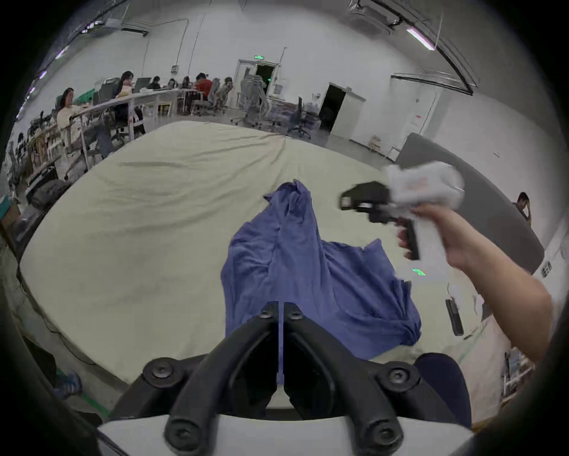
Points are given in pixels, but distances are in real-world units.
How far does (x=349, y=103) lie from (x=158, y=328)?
7.880 m

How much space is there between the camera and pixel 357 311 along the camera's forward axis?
301 mm

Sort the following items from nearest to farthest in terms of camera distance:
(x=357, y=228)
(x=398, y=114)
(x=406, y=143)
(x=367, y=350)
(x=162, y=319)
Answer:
(x=162, y=319)
(x=367, y=350)
(x=357, y=228)
(x=406, y=143)
(x=398, y=114)

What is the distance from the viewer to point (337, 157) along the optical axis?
3.836 feet

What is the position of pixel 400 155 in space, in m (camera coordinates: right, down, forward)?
(1.099, -0.694, 1.258)

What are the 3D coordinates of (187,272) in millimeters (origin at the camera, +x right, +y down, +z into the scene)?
(-179, 81, 273)

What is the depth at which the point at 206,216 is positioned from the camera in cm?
38.5

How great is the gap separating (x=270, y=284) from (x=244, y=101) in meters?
4.007

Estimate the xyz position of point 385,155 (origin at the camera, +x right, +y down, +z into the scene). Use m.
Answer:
(4.842, -3.523, 6.711)

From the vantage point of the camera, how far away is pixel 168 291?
0.236 meters

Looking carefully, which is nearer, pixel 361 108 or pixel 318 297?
pixel 318 297

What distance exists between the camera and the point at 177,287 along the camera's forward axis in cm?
24.7

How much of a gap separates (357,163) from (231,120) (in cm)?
363.0

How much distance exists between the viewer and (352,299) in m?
0.317

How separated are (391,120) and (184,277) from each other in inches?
345.29

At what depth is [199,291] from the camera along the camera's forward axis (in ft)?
0.841

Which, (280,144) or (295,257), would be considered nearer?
(295,257)

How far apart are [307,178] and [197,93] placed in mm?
4649

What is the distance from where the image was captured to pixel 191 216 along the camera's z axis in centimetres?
37.0

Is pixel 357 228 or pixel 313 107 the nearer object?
pixel 357 228

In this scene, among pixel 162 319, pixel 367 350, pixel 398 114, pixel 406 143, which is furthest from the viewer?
pixel 398 114

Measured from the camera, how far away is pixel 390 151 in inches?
253.79

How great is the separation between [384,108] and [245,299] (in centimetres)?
846.8
